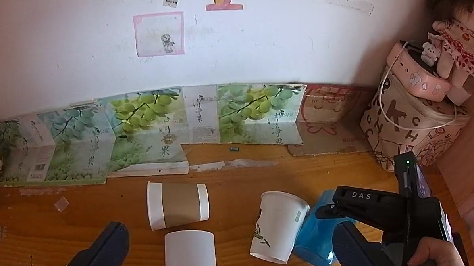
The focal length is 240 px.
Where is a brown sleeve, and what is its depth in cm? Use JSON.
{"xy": [177, 205], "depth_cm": 30.8}
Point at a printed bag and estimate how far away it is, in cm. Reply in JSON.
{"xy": [416, 124], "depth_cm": 30.8}
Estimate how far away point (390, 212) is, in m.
0.185
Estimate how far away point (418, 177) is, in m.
0.191
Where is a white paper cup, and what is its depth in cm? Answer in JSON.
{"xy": [278, 226], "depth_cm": 28.9}
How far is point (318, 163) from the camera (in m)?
0.419
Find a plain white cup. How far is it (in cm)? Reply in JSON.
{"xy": [190, 265], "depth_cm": 26.3}
